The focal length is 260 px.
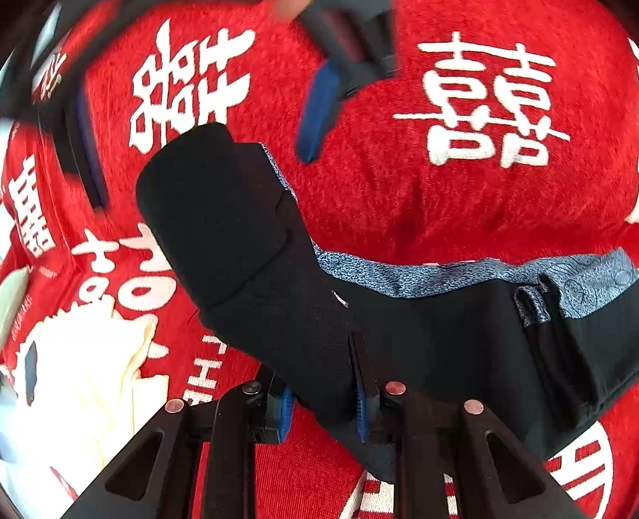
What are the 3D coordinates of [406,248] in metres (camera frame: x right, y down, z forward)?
(0.104, -0.014, 0.298)

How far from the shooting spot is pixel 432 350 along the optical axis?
20.1cm

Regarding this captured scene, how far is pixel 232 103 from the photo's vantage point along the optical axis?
22.7 centimetres

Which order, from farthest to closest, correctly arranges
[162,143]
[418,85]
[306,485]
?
[162,143]
[418,85]
[306,485]

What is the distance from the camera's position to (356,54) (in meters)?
0.088

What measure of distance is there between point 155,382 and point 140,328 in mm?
87

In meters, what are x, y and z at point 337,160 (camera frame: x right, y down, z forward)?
(0.017, -0.099, 0.242)

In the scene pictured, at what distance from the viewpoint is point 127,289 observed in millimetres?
337

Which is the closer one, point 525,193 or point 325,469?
point 325,469

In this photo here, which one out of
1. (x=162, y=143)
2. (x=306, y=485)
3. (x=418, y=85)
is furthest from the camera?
(x=162, y=143)

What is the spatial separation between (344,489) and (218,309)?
0.602ft

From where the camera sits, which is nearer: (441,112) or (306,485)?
(306,485)

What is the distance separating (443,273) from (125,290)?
0.462 m

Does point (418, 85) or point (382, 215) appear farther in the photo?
point (382, 215)

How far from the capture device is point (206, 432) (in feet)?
0.202

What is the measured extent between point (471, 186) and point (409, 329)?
0.512ft

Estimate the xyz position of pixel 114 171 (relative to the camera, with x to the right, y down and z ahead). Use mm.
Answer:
(-309, -137, 279)

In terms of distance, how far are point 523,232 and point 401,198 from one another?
169 mm

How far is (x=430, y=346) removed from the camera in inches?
8.02

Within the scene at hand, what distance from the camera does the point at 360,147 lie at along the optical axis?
231 millimetres

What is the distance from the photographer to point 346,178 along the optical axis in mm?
249

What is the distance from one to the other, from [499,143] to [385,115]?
0.383ft

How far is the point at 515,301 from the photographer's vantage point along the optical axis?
203 millimetres
